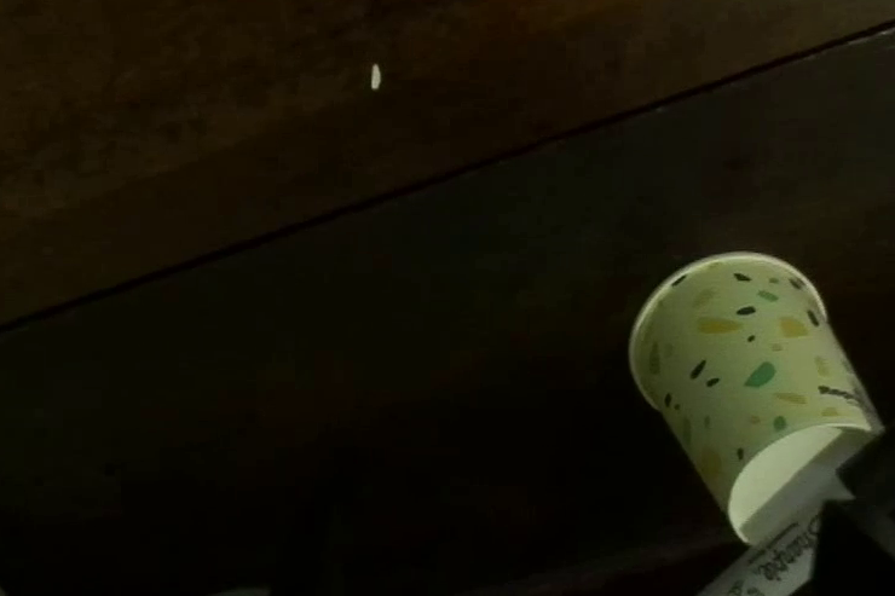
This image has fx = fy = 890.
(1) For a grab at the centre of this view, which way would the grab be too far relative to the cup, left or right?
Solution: left
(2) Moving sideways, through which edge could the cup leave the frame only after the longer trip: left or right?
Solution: left
